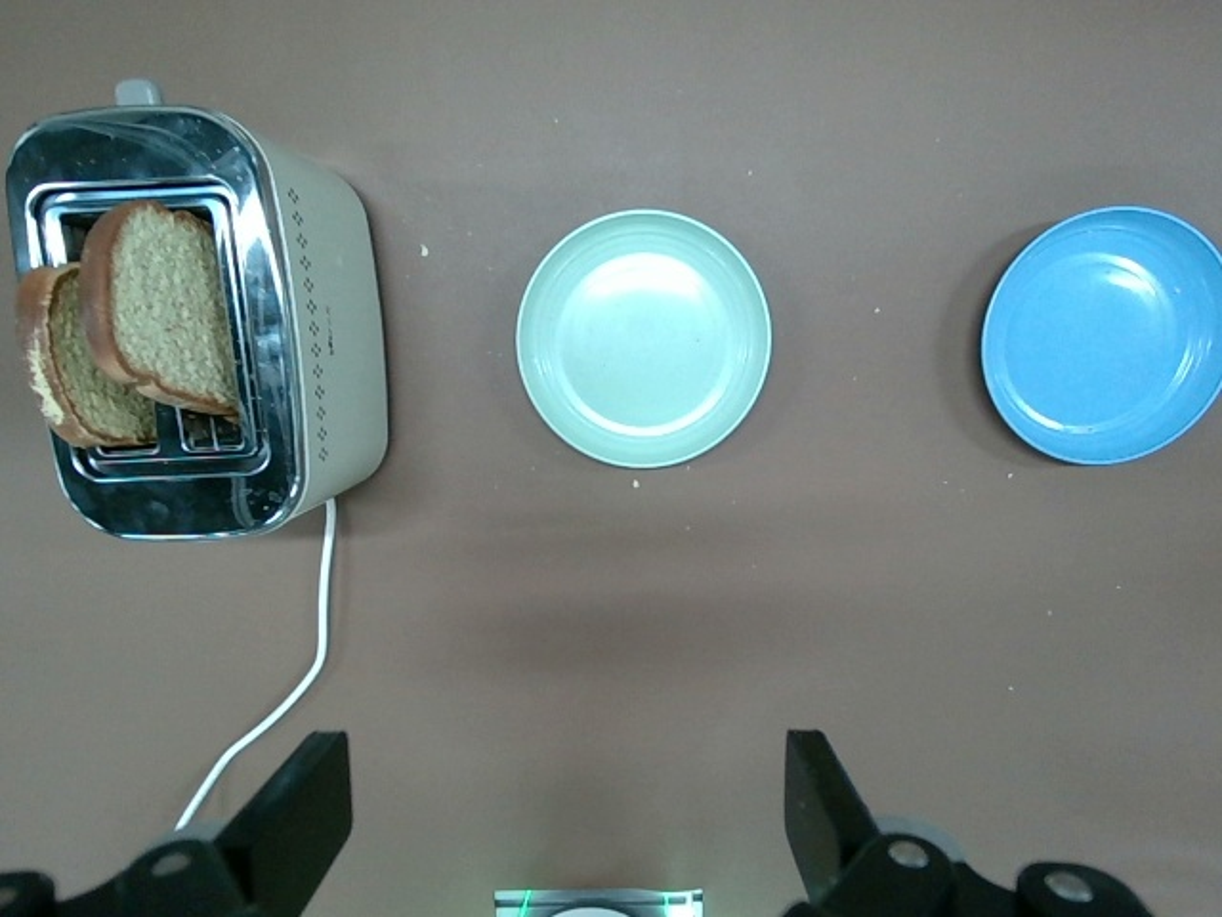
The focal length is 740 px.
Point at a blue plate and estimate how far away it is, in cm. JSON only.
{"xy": [1104, 335], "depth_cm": 58.3}
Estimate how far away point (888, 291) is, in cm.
58.8
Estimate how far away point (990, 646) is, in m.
0.640
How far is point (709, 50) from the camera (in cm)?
56.0
